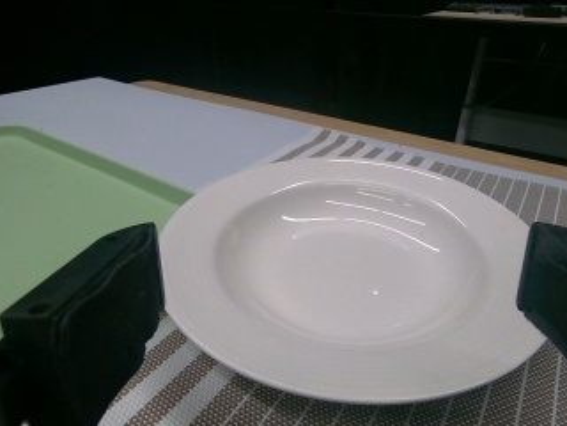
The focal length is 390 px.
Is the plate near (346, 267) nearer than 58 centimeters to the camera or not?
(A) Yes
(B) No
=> A
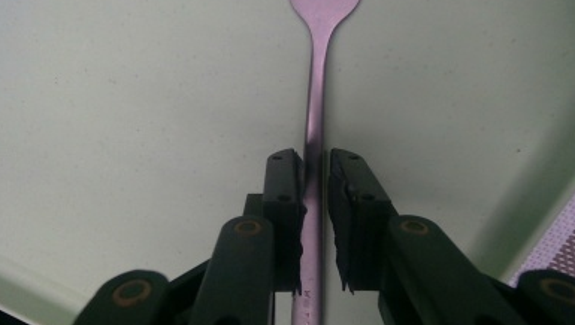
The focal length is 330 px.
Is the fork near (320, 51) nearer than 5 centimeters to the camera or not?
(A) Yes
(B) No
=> B
